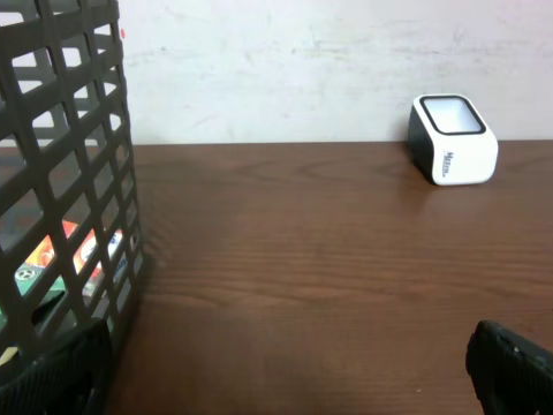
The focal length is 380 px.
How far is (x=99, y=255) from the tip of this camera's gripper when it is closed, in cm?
16.7

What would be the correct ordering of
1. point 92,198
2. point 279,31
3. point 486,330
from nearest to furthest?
point 486,330 < point 92,198 < point 279,31

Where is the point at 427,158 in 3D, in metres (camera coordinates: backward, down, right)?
(-0.479, -0.063, 0.197)

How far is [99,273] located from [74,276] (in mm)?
43

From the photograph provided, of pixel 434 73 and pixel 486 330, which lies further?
pixel 434 73

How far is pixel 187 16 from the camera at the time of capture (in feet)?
1.661

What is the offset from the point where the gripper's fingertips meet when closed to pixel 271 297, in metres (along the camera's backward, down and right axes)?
(-0.229, 0.044, -0.006)

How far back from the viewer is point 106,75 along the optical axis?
0.226 metres

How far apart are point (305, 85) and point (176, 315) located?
0.383 meters

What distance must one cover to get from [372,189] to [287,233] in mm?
142

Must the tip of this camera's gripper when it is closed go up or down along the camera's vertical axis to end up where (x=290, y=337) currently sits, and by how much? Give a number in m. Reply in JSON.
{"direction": "down", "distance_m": 0.066}

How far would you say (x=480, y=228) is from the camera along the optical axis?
39.9 cm

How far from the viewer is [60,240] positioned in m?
0.180

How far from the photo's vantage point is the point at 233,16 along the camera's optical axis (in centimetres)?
50.5

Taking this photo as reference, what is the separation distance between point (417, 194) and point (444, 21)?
250mm

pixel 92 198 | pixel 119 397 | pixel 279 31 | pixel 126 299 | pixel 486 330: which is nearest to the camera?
pixel 486 330

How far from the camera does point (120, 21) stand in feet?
1.673

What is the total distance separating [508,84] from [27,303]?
0.644m

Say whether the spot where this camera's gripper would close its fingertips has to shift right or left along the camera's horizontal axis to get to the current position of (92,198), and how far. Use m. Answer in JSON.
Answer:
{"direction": "left", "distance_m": 0.104}

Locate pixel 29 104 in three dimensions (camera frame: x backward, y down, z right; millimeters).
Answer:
(-150, -41, -98)

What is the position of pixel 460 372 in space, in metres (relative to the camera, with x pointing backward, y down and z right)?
(-0.260, 0.118, 0.131)

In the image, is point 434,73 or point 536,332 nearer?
point 536,332

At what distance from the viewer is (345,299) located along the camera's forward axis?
321mm

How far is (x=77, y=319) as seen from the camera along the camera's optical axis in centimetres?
19.9

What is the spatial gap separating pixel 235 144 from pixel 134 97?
0.165 m

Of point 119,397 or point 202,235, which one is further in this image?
point 202,235

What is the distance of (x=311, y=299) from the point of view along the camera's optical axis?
1.056ft
